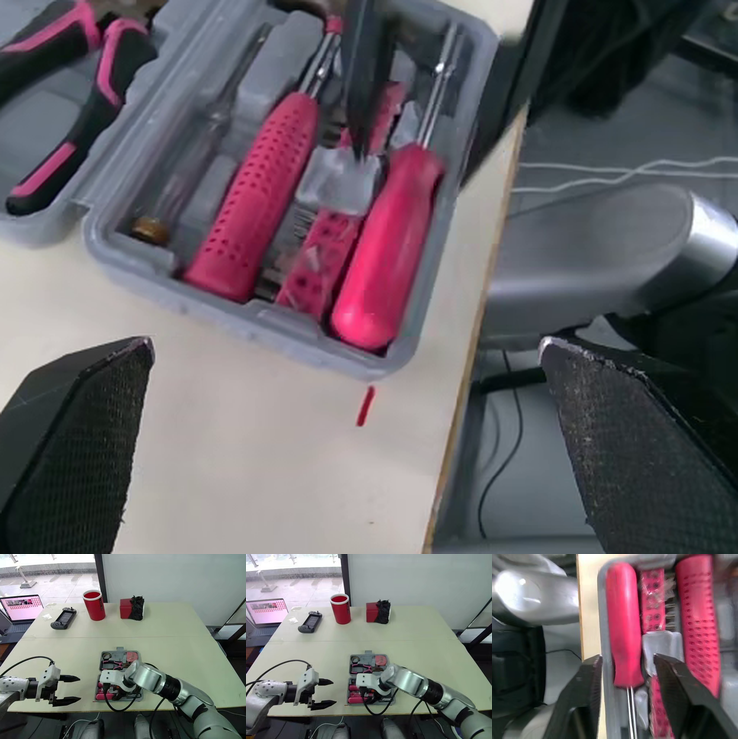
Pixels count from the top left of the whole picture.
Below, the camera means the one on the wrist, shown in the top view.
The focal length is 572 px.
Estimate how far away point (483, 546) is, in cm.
32.6
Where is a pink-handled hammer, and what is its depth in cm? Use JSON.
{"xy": [253, 199], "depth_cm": 21.4}
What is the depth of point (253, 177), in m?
0.218
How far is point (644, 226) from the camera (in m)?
0.358
